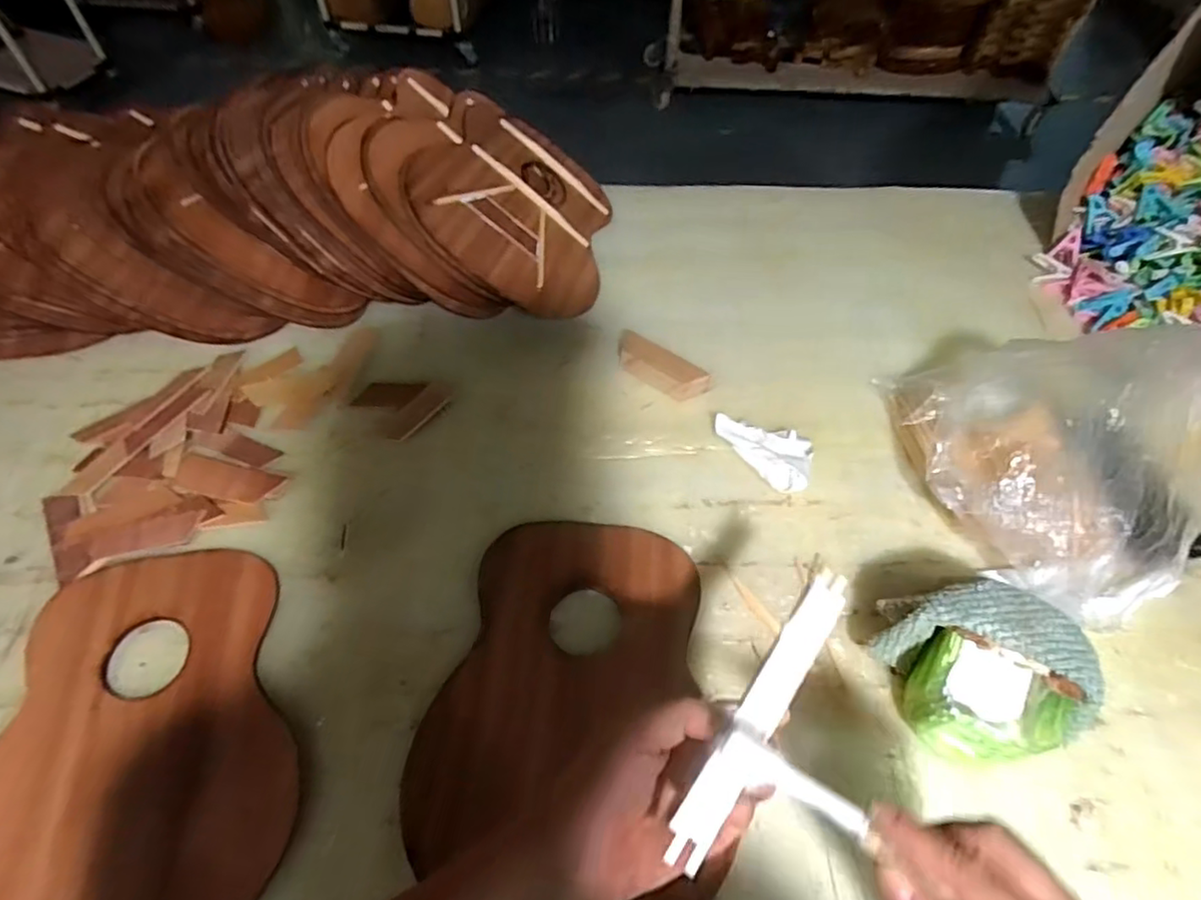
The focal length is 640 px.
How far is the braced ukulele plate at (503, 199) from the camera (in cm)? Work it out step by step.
Edge pixels: (403, 71), (591, 307)
Physical size ≈ 35.8 cm
Size in pixels = √((591 - 403)² + (307 - 71)²) = 302 px
Distance from the camera = focal length · physical size / size in pixels = 640 · 35.8 / 302 = 75.9 cm
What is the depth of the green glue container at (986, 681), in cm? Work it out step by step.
Edge pixels: (869, 652), (1096, 652)
Physical size ≈ 16.9 cm
Size in pixels = 1096 - 869 = 227 px
Distance from the camera = focal length · physical size / size in pixels = 640 · 16.9 / 227 = 47.6 cm
